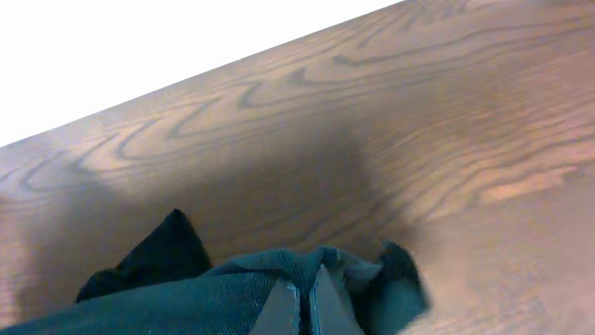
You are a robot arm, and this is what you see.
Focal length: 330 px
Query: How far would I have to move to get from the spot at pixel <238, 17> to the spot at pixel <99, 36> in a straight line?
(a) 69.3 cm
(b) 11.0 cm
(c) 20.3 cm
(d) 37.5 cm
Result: (c) 20.3 cm
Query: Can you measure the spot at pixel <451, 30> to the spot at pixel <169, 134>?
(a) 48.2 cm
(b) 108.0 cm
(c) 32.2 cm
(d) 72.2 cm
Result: (a) 48.2 cm
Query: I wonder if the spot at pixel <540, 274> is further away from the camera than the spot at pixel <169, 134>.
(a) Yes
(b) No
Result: (b) No
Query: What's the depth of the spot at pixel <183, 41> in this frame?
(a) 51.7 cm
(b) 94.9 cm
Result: (a) 51.7 cm
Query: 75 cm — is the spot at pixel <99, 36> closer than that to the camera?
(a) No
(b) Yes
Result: (b) Yes
